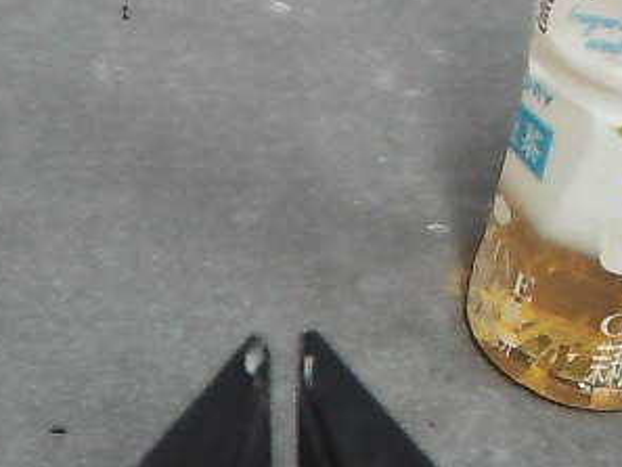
Of point (419,126) and point (47,430), the camera is farther from point (419,126).
The distance from the camera to point (267,323) is 0.296 metres.
Point (91,405) has a depth from the camera of 0.266 metres.
